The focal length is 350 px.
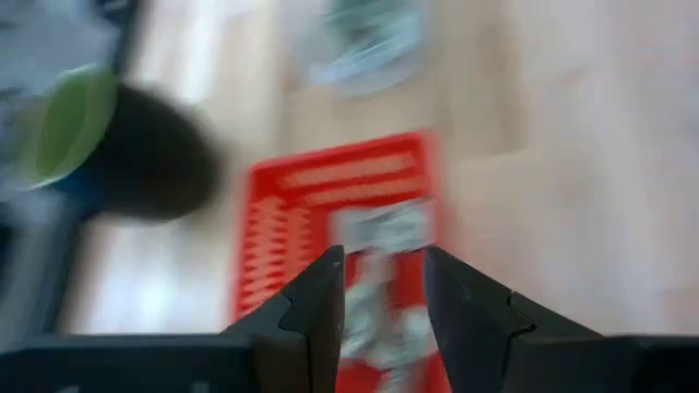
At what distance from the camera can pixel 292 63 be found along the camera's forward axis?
30.5 cm

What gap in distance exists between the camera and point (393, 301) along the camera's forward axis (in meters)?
0.20

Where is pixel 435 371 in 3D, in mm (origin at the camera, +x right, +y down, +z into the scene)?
(43, 89, 183)

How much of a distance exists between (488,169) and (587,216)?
56mm

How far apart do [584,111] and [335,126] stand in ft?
0.52

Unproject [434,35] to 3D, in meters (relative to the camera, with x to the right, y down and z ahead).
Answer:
(0.059, -0.118, 0.253)

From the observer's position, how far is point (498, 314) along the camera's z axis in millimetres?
64

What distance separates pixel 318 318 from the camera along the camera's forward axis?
0.212 ft

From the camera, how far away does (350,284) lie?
0.22 m

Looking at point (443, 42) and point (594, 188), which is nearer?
point (594, 188)

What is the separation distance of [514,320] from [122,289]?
345mm

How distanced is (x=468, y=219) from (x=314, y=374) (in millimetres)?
162

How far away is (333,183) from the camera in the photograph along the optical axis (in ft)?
0.71

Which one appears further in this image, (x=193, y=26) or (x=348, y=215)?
(x=193, y=26)

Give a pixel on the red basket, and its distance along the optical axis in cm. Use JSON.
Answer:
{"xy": [382, 234], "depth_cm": 21.5}

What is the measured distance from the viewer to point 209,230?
0.29 m

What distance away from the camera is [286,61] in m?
0.31

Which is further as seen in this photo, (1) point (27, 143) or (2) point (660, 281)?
(1) point (27, 143)
